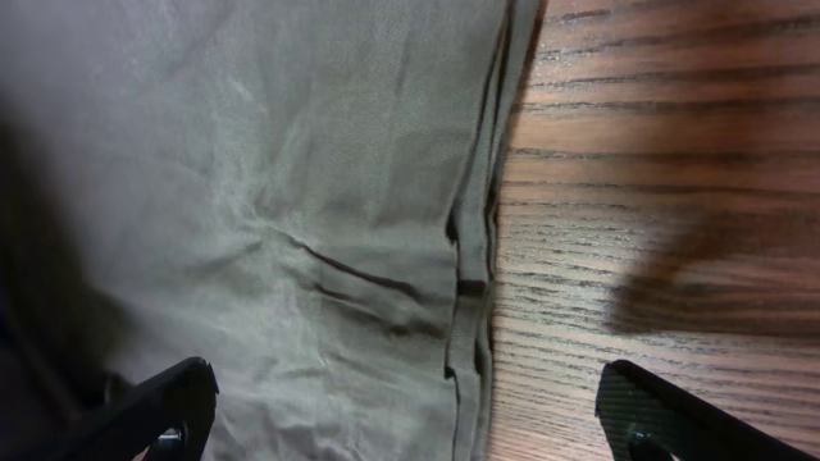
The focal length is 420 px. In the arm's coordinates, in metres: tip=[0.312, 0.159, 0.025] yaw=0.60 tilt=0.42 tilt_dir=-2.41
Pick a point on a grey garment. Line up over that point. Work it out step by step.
Grey garment: at (265, 133)
Going straight down, the gripper lands at: (452, 299)
Offset right in the picture ≈ -0.061 m
Offset up in the picture ≈ 0.043 m
Picture right, in the arm's axes = (cos(yaw), sin(yaw)) = (cos(0.60), sin(0.60)) = (0.825, 0.565)
Picture up, in the arm's axes = (-sin(yaw), cos(yaw)) = (-0.565, 0.825)
Move = offset right * picture right + offset up * picture up = -0.061 * (0.825, 0.565) + 0.043 * (-0.565, 0.825) = (-0.075, 0.001) m
Goal = tip + move = (0.312, 0.159) + (-0.075, 0.001) = (0.237, 0.160) m
Distance to move = sqrt((-0.075)^2 + 0.001^2) = 0.075 m
Lined up before the move (within 0.02 m)? 0.075 >= 0.02, so no
